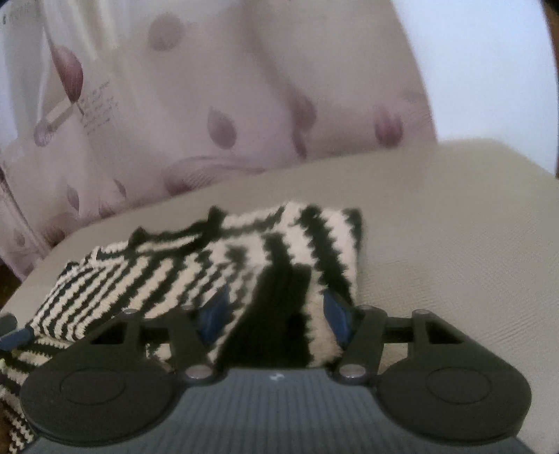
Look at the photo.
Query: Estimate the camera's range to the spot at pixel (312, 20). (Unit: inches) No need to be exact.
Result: 11 in.
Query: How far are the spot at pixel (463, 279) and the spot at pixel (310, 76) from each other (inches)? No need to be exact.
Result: 13 in.
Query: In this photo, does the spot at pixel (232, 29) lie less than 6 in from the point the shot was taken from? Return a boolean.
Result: False
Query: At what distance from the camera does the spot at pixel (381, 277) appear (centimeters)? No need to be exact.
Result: 21 cm.
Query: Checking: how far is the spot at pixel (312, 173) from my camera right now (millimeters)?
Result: 419 mm.
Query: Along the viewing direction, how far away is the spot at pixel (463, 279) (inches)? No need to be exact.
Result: 7 in.
